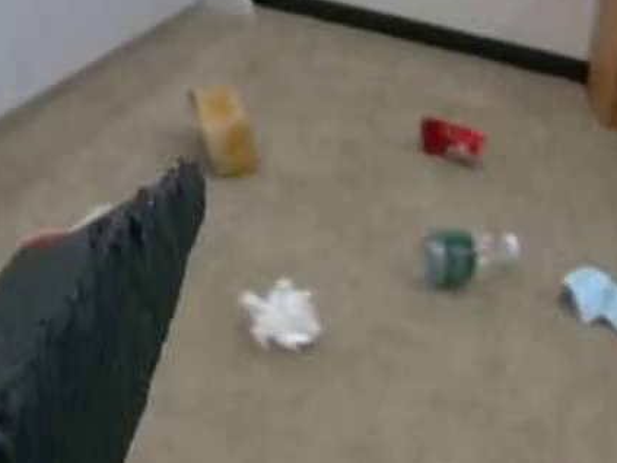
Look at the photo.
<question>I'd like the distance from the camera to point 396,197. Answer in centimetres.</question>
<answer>121</answer>
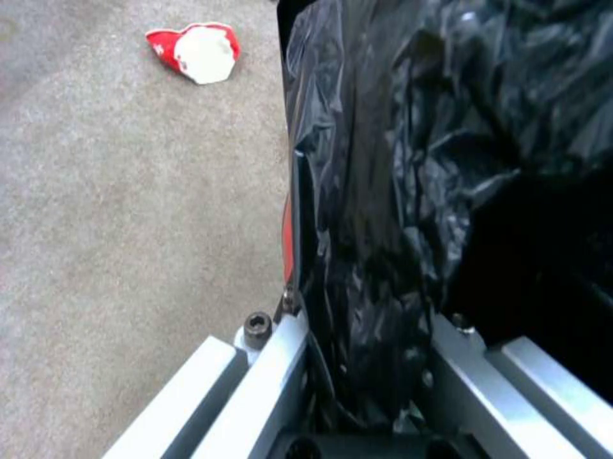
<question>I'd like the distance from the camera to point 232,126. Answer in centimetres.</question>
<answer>56</answer>
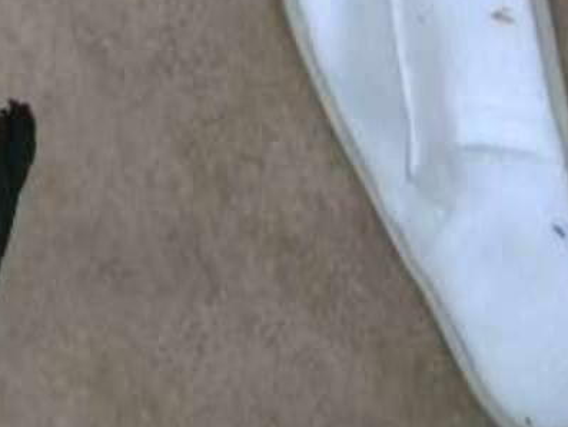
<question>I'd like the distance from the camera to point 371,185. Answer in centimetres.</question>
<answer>35</answer>
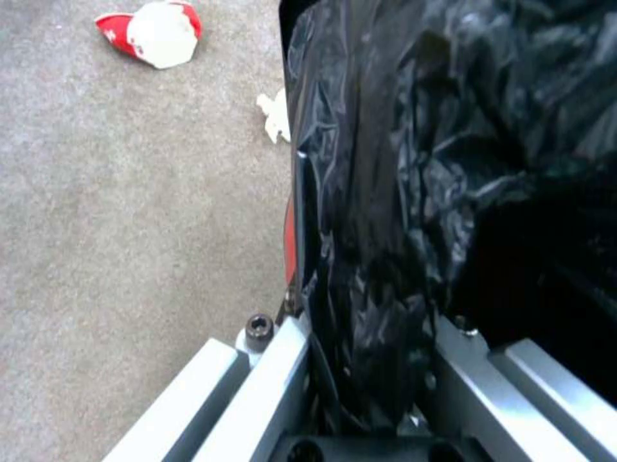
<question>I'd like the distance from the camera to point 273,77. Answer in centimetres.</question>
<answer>60</answer>
